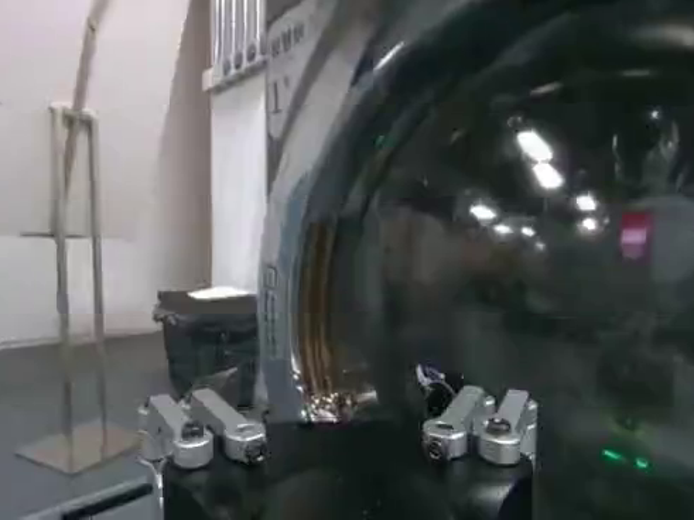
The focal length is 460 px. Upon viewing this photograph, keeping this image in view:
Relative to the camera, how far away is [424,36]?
30.6 cm

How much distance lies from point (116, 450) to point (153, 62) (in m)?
1.21

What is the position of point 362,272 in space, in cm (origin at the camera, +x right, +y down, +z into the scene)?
(1.4, 1.2, 45.0)

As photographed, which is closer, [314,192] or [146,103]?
[314,192]

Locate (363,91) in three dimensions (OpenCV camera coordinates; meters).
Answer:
(0.011, -0.122, 0.336)

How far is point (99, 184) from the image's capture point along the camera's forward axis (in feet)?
4.54

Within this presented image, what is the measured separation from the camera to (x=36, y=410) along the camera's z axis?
162.1 centimetres

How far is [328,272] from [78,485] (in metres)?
1.12

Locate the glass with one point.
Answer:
(560, 214)

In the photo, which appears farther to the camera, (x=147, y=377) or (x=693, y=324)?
(x=147, y=377)

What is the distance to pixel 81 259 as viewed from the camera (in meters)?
2.73

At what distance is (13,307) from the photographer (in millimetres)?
2571

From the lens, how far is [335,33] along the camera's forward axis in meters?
0.39

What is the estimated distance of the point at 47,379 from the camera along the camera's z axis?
6.555 feet

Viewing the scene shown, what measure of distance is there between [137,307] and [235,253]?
142.1 cm

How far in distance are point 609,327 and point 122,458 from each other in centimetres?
131.0

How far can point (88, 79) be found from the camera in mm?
1265
